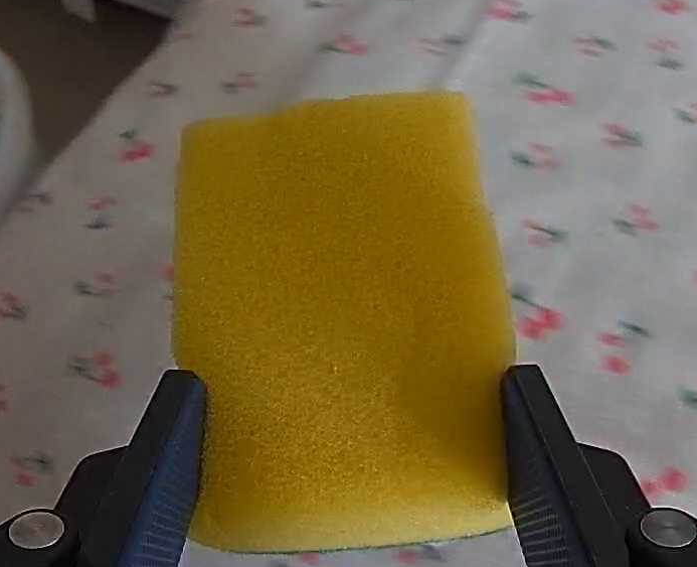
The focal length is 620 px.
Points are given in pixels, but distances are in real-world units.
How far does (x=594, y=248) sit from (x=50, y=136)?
0.66 meters

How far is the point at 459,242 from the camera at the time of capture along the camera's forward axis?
0.13 m

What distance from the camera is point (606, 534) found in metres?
0.08

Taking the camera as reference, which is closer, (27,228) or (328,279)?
(328,279)

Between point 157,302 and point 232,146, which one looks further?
point 157,302

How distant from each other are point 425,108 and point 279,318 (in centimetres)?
5.0

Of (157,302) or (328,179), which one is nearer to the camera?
(328,179)

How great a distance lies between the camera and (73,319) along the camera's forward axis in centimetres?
22.1

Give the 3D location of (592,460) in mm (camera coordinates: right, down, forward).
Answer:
(33, 25, 92)

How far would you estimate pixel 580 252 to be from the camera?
213mm

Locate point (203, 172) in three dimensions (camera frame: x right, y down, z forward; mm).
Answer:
(-29, -21, 137)

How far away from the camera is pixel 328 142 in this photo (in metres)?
0.14

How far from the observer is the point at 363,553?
0.20 metres

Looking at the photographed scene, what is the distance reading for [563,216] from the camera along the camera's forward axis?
21.8cm

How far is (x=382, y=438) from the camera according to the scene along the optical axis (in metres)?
0.12

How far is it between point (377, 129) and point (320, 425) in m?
0.06

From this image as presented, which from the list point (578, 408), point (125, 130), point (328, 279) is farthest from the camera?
point (125, 130)

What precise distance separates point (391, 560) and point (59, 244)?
5.88 inches

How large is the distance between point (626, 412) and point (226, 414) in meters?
0.12

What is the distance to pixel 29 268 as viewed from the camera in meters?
0.23

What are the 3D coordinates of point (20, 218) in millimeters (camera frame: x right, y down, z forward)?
(-118, -21, 235)

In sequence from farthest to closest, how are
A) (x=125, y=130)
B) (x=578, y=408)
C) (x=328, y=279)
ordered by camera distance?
(x=125, y=130), (x=578, y=408), (x=328, y=279)
